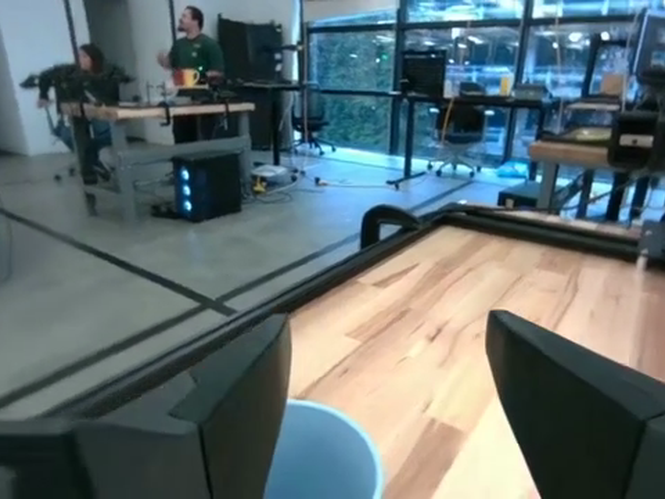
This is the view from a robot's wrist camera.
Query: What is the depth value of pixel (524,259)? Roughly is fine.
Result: 66 centimeters
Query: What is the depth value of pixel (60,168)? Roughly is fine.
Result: 491 centimeters
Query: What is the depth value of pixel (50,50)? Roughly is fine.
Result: 468 centimeters
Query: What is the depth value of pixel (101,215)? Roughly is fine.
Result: 366 centimeters
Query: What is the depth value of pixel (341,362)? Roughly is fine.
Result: 42 centimeters
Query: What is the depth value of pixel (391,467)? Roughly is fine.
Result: 30 centimeters
